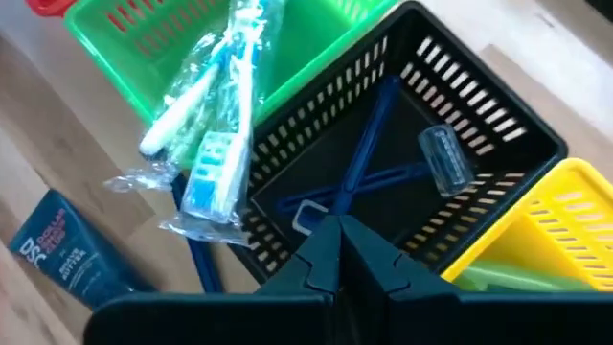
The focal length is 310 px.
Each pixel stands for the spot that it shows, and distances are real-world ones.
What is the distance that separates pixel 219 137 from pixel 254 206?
7.0cm

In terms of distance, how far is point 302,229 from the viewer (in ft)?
0.611

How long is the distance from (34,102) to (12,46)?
0.150 feet

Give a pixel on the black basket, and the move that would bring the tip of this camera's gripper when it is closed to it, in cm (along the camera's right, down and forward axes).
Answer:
(498, 125), offset (9.0, -4.4, 5.7)

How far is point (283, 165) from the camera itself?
19.6cm

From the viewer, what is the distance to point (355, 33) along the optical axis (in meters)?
0.155

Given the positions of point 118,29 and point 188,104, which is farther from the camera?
point 118,29

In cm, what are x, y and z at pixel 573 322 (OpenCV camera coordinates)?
(3.0, 1.7, 3.5)

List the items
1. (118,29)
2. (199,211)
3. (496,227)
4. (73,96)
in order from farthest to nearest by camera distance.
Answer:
(73,96) → (118,29) → (496,227) → (199,211)

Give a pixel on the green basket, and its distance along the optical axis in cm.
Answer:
(144, 28), 19.0 cm

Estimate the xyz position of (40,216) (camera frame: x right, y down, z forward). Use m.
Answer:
(-0.175, 0.029, 0.198)

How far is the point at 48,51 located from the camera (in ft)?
0.718

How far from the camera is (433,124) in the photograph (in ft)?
0.654

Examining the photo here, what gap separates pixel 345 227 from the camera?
9.2 cm

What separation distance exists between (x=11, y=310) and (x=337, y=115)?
9.45 inches

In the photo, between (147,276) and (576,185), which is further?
(147,276)

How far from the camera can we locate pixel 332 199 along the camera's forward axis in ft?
0.617

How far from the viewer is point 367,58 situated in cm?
16.9

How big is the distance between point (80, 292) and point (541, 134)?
0.258m
